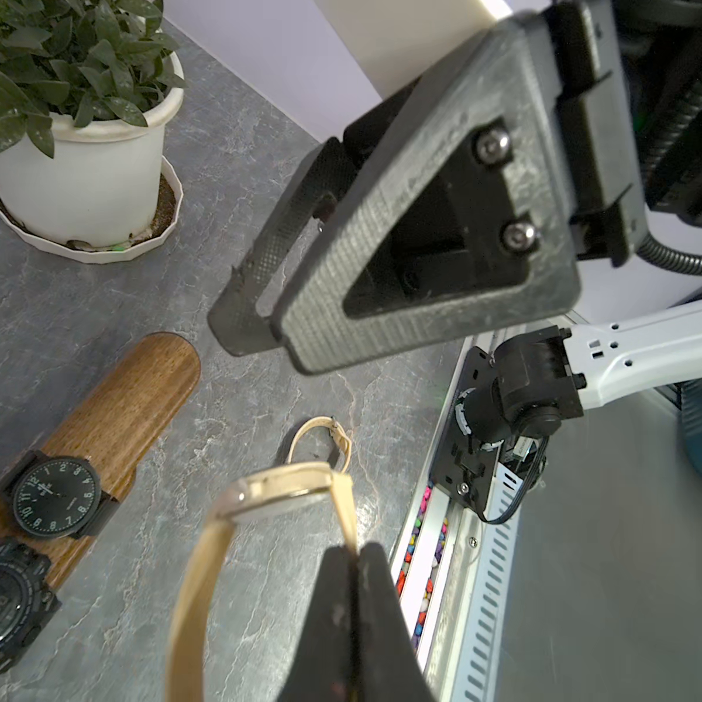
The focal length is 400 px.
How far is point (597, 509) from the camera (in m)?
0.501
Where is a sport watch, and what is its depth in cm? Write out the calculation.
Pixel: (55, 498)
Endpoints: (25, 455), (84, 535)
Size in the image = sqrt((84 - 25)^2 + (535 - 455)^2) = 99 px
True size: about 5.2 cm
Distance from the camera = focal length * true size / size in the image = 400 * 5.2 / 99 = 21.0 cm
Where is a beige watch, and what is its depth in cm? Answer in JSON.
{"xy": [254, 505], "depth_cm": 8.8}
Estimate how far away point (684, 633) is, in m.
0.470
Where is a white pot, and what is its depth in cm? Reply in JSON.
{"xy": [86, 196], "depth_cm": 32.3}
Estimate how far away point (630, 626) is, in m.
0.443
